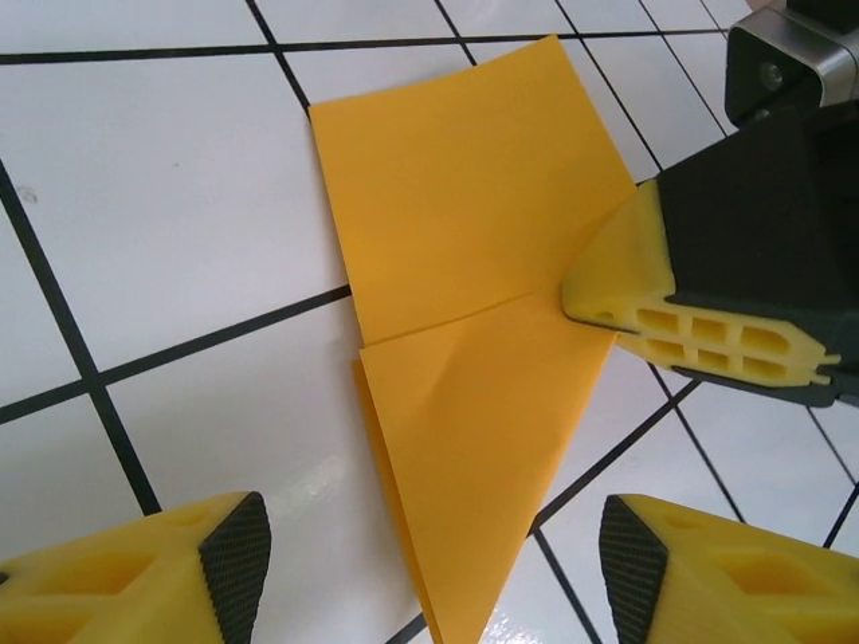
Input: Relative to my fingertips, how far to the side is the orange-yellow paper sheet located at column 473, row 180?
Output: Right: 0.6 inches
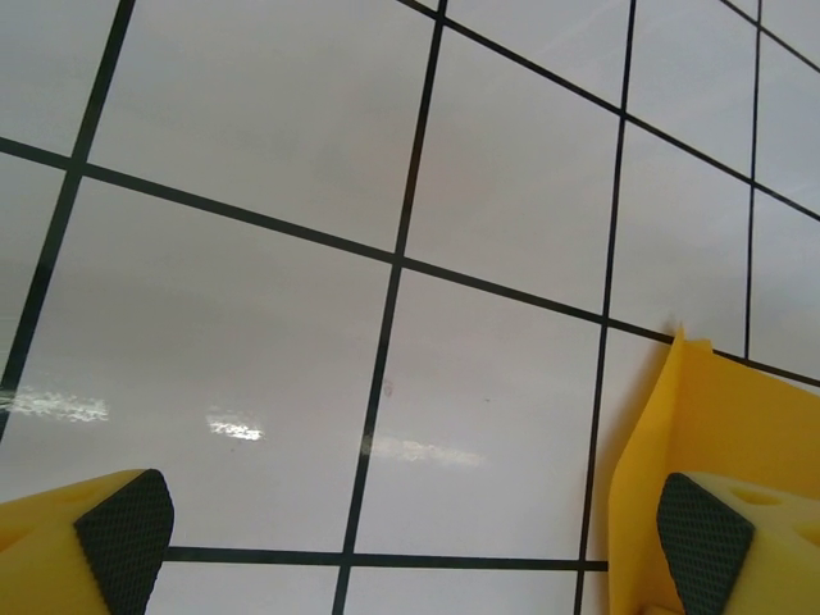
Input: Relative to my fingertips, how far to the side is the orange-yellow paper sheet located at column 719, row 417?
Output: Right: 5.9 inches
